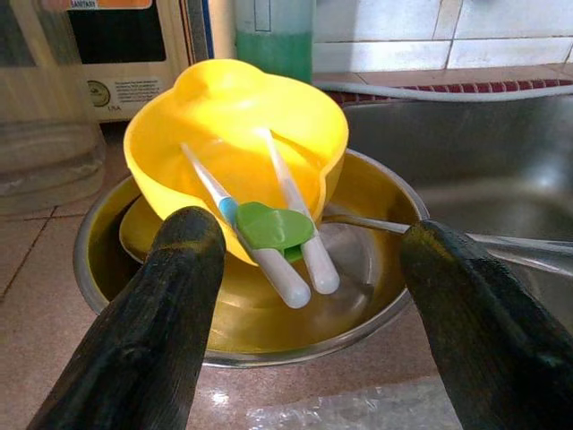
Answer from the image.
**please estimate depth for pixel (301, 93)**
215mm.

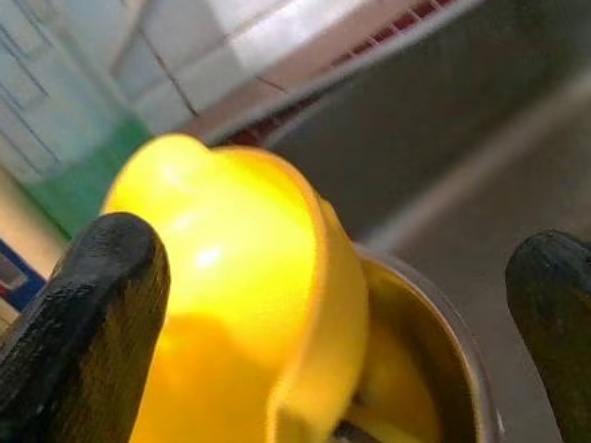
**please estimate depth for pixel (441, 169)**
461mm.

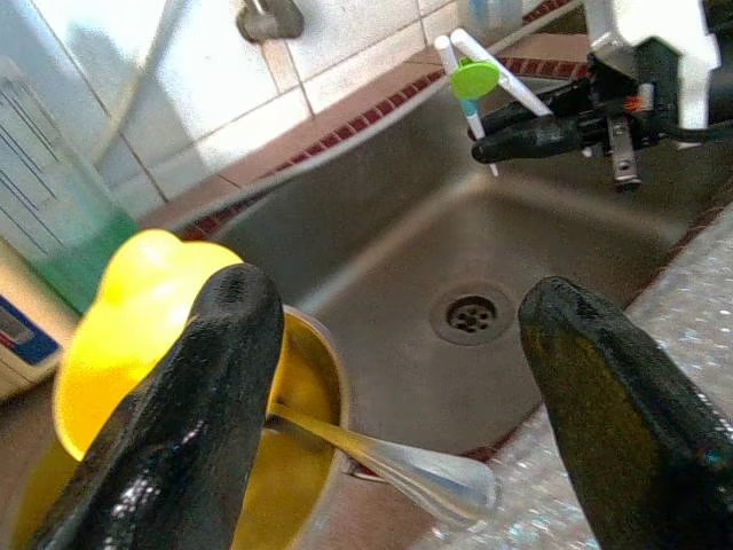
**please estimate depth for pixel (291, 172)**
452mm.

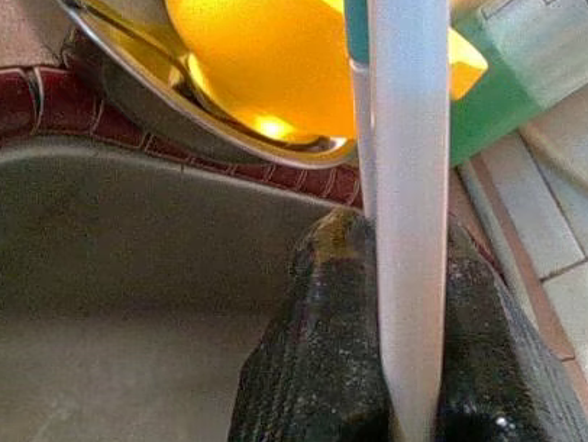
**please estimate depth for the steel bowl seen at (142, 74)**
158mm.

